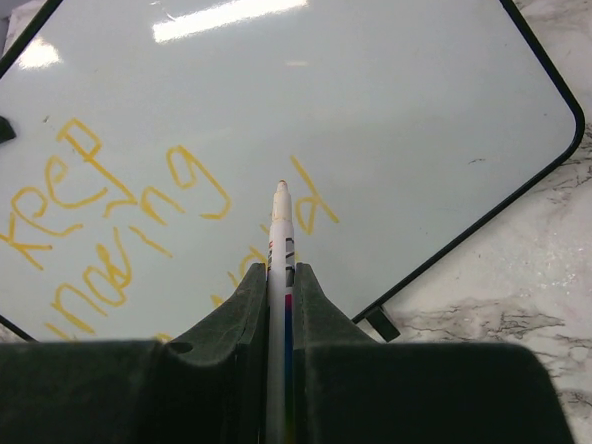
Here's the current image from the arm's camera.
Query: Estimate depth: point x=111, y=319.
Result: 29.8 centimeters
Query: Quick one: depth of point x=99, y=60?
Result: 24.1 centimeters
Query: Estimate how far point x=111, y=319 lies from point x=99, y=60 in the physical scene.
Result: 18.4 centimeters
